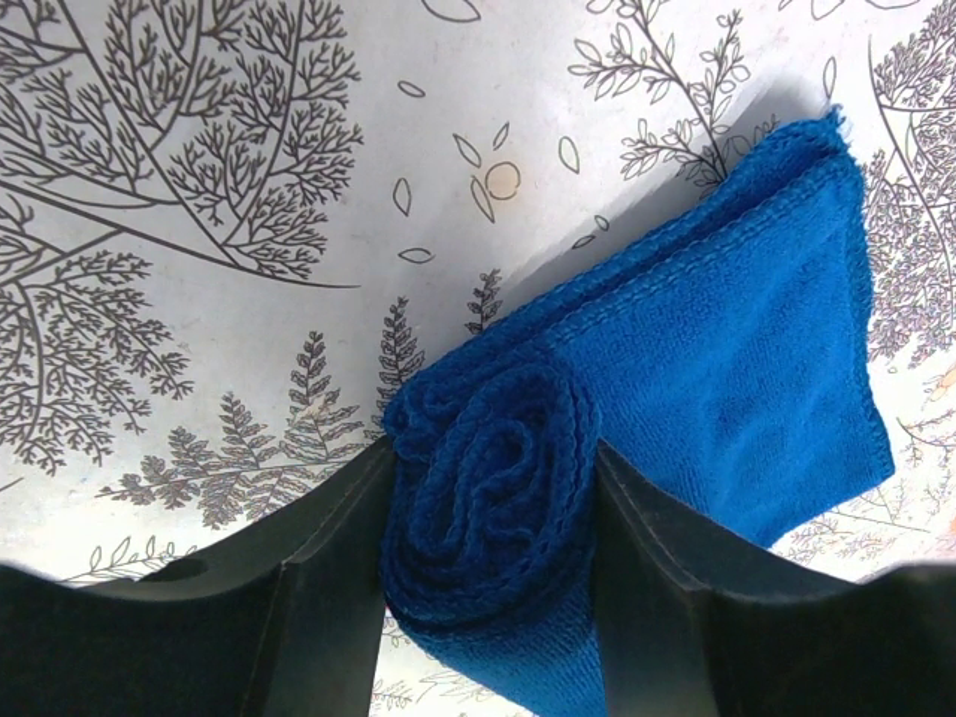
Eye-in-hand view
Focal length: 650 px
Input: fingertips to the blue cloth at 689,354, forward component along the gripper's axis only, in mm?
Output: approx. 17 mm
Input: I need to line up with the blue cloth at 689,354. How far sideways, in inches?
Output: 1.8 in to the right
